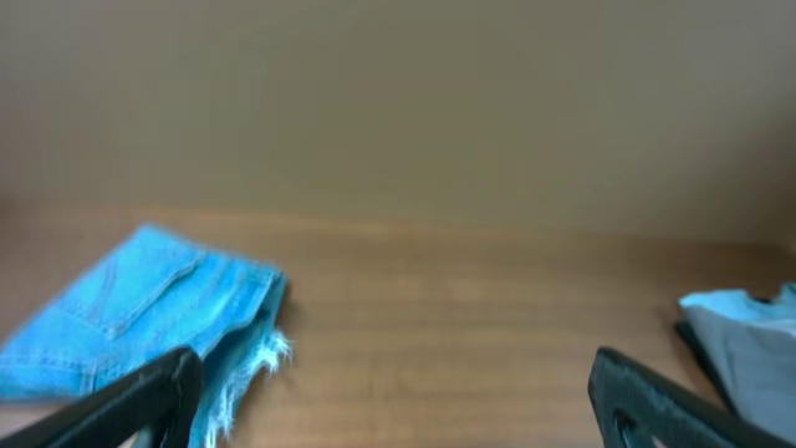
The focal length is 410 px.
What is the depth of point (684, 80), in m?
0.605
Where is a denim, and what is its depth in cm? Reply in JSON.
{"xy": [169, 294], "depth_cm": 44.3}
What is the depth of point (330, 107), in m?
0.570
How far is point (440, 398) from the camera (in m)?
0.453
